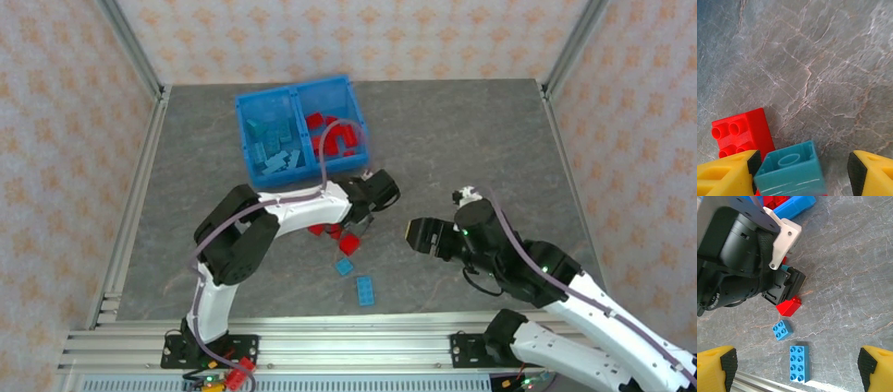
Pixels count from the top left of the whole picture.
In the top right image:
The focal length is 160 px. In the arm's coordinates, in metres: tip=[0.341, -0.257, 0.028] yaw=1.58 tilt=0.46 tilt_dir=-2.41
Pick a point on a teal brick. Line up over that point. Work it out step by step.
Teal brick: pixel (790, 173)
Where the gripper would land: (804, 157)
Gap right in the picture ~ -0.001 m
Gap up in the picture ~ 0.001 m
Picture right, in the arm's axes = (cos(yaw), sin(yaw)) = (cos(1.58), sin(1.58)) = (-0.009, 1.000)
Picture up, in the arm's axes = (-sin(yaw), cos(yaw)) = (-1.000, -0.009)
Move = gap right * picture right + gap up * picture up = -0.001 * (-0.009, 1.000) + 0.001 * (-1.000, -0.009) = (-0.001, -0.001) m
New position = tip + move = (0.341, -0.257) + (-0.001, -0.001) = (0.340, -0.258) m
Length of the move = sqrt((-0.001)**2 + (-0.001)**2) = 0.001 m
Lined up to begin with (within 0.02 m)? 0.001 < 0.02, so yes
